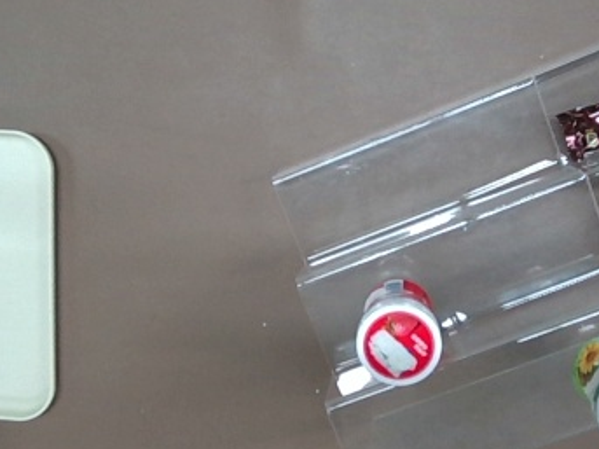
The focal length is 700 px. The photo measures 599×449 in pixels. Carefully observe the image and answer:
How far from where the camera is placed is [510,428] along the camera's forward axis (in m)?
0.502

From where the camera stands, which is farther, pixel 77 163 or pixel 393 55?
pixel 77 163

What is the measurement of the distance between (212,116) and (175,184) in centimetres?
6.6

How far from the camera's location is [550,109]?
0.540 meters

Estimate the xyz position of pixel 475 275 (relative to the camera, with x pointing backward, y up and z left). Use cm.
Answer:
(-56.7, -4.2, -14.7)

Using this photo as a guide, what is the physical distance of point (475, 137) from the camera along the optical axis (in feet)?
1.815

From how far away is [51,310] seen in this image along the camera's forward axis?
632 millimetres

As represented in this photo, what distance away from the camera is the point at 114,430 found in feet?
2.088

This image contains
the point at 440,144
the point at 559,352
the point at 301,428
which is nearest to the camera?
the point at 559,352

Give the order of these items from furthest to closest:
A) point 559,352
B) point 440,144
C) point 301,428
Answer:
1. point 301,428
2. point 440,144
3. point 559,352

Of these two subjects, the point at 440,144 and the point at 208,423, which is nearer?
the point at 440,144

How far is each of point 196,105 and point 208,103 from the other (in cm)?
1.0

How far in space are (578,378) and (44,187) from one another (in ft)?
1.499

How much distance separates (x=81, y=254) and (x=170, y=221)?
0.276 feet

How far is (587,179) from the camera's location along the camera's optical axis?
0.534 m

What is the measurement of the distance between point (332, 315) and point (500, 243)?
151 mm

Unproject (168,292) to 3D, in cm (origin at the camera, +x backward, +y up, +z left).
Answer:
(-61.4, -5.9, 11.2)

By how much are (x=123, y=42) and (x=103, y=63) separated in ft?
0.079

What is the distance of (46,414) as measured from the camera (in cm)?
64.7

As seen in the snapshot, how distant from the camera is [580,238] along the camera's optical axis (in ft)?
1.815

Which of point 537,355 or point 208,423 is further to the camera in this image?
point 208,423

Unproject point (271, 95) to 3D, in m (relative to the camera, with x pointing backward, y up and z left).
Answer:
(-0.578, 0.107, 0.022)

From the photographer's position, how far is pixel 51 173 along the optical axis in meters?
0.616
